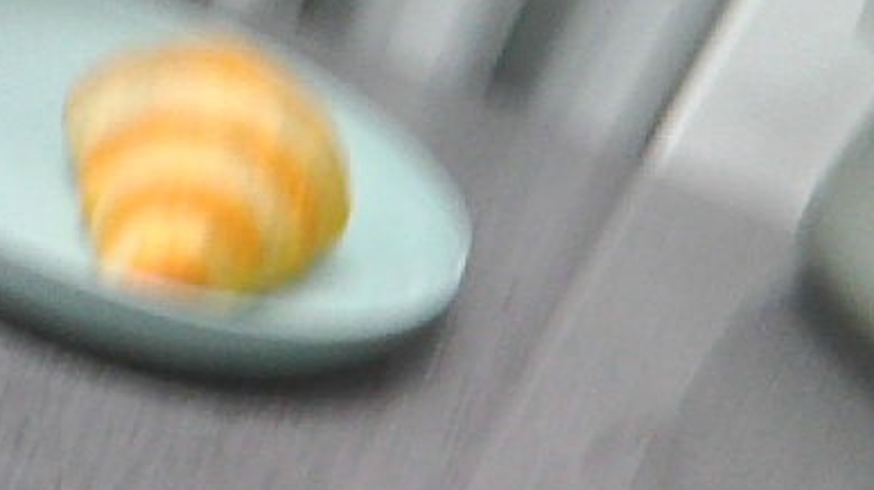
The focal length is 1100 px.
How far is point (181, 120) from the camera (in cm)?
29.1
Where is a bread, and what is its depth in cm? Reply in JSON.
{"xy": [206, 154], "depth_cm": 28.6}
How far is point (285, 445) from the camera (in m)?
0.27
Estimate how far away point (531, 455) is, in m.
0.31
